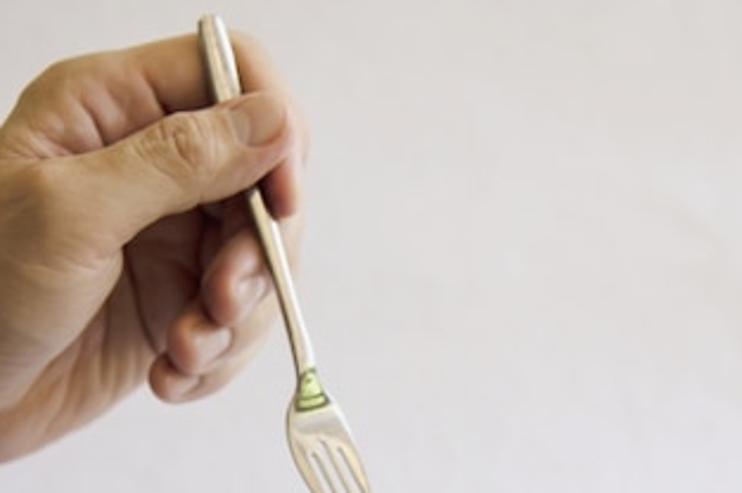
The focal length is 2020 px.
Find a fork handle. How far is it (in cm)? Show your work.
Position in the image: (254, 195)
Edge pixels: (207, 15), (306, 370)
Apparent size = √((306 − 207)² + (370 − 15)²) = 369 px
Physical size ≈ 11.5 cm
Distance = focal length × physical size ÷ apparent size = 2020 × 11.5 ÷ 369 = 63.0 cm
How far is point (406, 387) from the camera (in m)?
0.793
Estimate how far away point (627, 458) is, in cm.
76.3
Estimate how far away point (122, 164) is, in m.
0.591
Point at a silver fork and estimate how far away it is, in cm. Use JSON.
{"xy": [311, 399], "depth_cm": 60.6}
